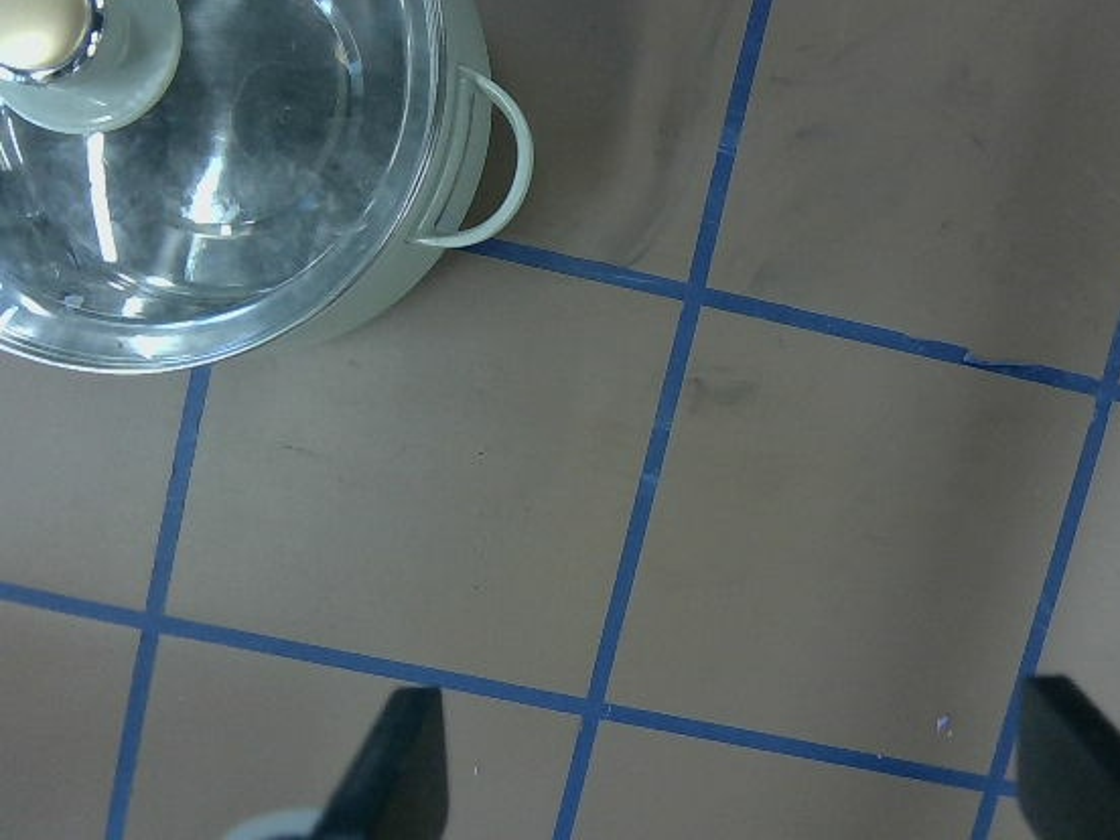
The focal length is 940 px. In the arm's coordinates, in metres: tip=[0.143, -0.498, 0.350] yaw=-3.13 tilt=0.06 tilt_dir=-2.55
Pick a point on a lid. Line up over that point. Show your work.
Lid: pixel (224, 74)
Where the gripper would land: (645, 422)
Gap right in the picture: about -0.177 m
Gap up in the picture: about 0.165 m
Picture right, in the arm's axes = (cos(yaw), sin(yaw)) = (cos(-3.13), sin(-3.13)) = (-1.000, -0.012)
Picture up, in the arm's axes = (-sin(yaw), cos(yaw)) = (0.012, -1.000)
Move = gap right * picture right + gap up * picture up = -0.177 * (-1.000, -0.012) + 0.165 * (0.012, -1.000) = (0.179, -0.163) m
Target = tip + move = (0.143, -0.498) + (0.179, -0.163) = (0.322, -0.661) m
Distance to move = sqrt(0.179^2 + (-0.163)^2) = 0.242 m
Lined up to begin with (within 0.02 m)? 0.242 >= 0.02, so no
